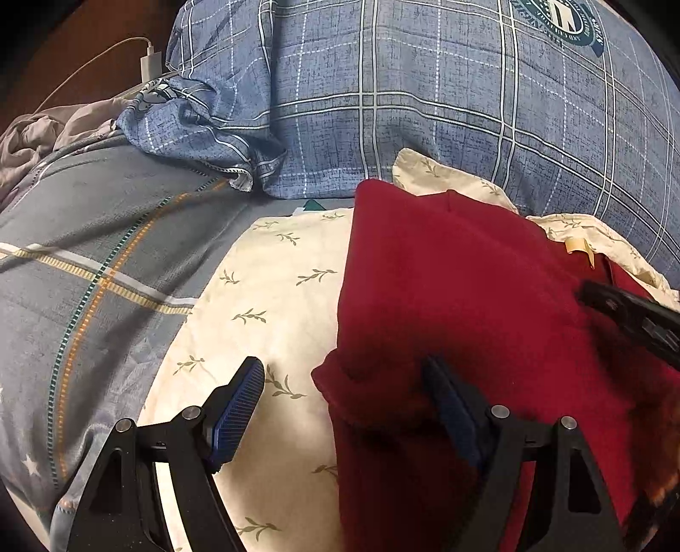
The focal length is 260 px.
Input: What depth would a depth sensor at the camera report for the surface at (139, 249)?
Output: About 0.170m from the camera.
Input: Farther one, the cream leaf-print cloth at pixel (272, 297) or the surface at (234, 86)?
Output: That's the surface at (234, 86).
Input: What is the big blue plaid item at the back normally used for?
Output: Resting your head on
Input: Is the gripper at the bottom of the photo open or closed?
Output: The gripper is open, with its two fingers spread apart.
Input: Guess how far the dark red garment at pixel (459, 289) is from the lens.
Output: Looks like 0.121m.
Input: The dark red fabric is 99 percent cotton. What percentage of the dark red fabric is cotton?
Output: The dark red fabric is 99 percent cotton.
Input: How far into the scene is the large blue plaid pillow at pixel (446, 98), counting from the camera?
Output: Roughly 0.199m.
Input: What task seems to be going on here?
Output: A dark red garment seems to be being handled or folded on a bed.
